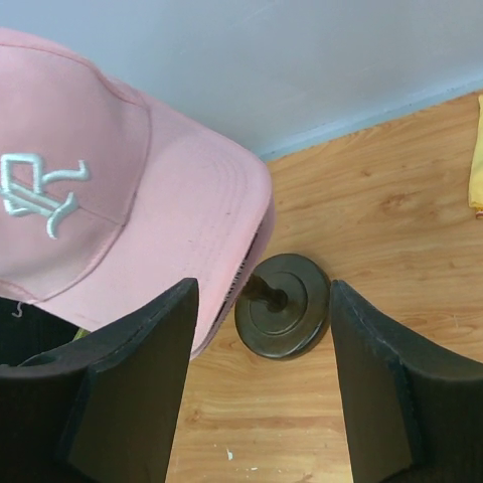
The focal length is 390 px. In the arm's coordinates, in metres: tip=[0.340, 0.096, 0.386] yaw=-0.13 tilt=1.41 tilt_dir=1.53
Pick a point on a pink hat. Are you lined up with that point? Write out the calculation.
Pink hat: pixel (103, 198)
Going straight down, the gripper lands at: (438, 402)
Error right in the picture ≈ -0.100 m
Error up in the picture ≈ 0.071 m
Picture right, in the arm's axes = (cos(yaw), sin(yaw)) = (cos(-0.13), sin(-0.13)) = (0.992, -0.130)
Picture up, in the arm's axes = (-sin(yaw), cos(yaw)) = (0.130, 0.992)
Move = error right × picture right + error up × picture up = -0.100 × (0.992, -0.130) + 0.071 × (0.130, 0.992) = (-0.090, 0.083) m
Target = tip + move = (0.340, 0.096) + (-0.090, 0.083) = (0.250, 0.179) m
Length of the move = √((-0.090)² + 0.083²) = 0.122 m
Lined up (within 0.02 m)? 0.122 ≥ 0.02, so no
